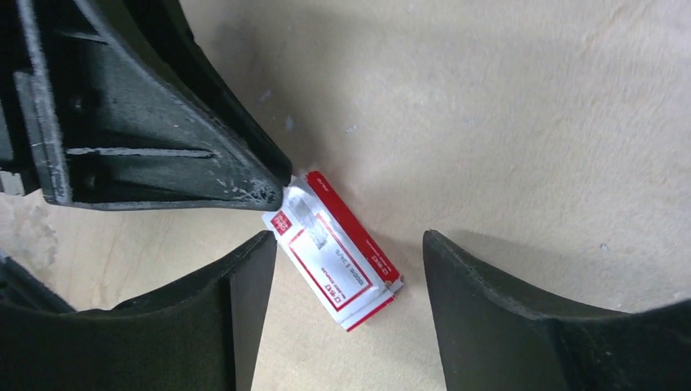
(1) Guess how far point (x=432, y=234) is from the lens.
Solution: 138 millimeters
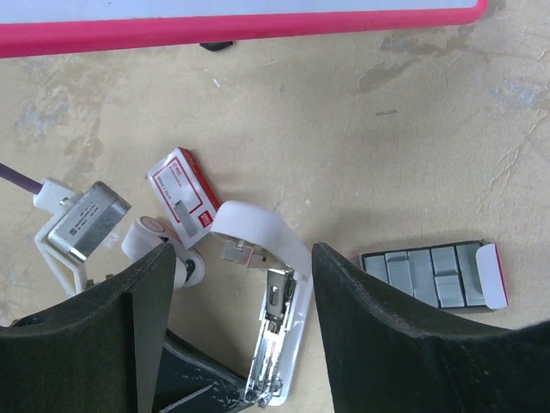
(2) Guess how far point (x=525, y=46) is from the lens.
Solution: 218 millimeters
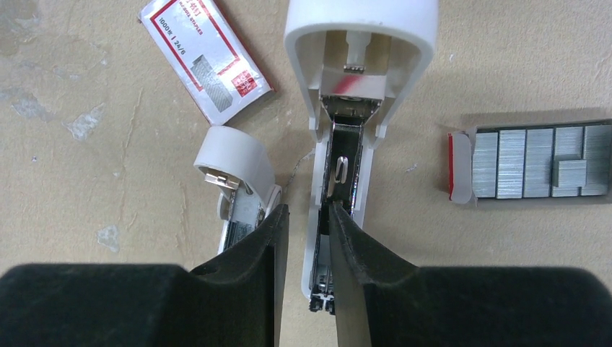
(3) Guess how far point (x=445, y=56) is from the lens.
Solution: 158 millimeters
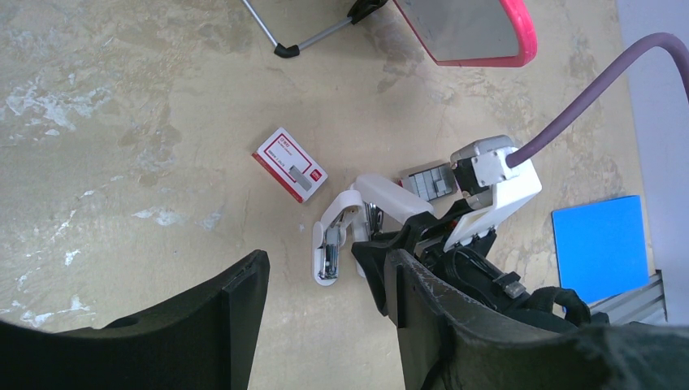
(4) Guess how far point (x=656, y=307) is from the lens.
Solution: 657 millimeters
